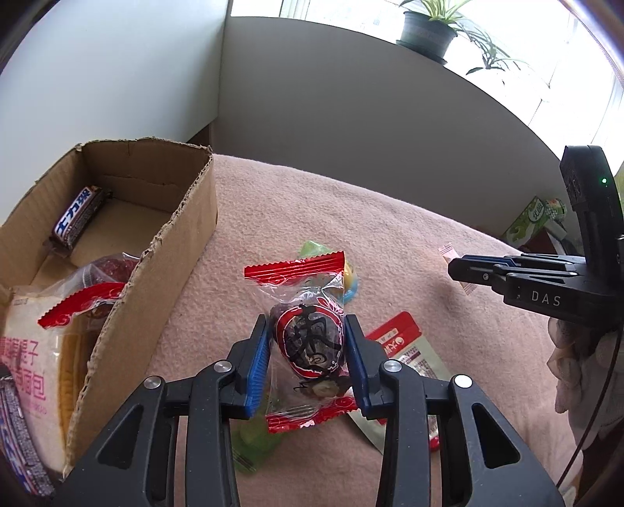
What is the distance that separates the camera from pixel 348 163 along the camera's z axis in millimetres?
646

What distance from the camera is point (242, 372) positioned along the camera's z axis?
7.3cm

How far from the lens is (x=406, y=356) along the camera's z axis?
141mm

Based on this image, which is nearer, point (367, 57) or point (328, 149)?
point (367, 57)

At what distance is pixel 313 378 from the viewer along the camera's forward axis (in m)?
0.093

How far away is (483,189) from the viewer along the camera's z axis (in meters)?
0.605

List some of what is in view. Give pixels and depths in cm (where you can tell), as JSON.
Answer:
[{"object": "pink wrapper", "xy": [445, 249], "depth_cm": 19.9}, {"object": "open cardboard box", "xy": [172, 249], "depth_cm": 10.3}, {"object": "bread bag", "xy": [27, 351]}, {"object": "chocolate bar", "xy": [76, 218]}, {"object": "green candy", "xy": [254, 433], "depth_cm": 9.8}, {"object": "pink blanket", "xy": [312, 218], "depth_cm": 20.1}]

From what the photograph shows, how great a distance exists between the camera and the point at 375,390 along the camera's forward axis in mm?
68

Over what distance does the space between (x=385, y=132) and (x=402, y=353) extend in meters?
0.589

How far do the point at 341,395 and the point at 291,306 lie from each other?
0.152 ft

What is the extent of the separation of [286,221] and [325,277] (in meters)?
0.090

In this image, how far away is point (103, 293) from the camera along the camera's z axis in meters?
0.071

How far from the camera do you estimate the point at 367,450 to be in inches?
4.01

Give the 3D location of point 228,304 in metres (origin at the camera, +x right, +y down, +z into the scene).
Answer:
(-0.049, 0.028, 0.142)

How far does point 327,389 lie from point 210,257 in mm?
116

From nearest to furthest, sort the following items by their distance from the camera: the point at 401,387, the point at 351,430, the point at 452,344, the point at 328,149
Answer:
1. the point at 401,387
2. the point at 351,430
3. the point at 452,344
4. the point at 328,149

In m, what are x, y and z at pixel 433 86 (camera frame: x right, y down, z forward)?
(0.312, -0.427, 0.419)

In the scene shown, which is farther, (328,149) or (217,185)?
(328,149)
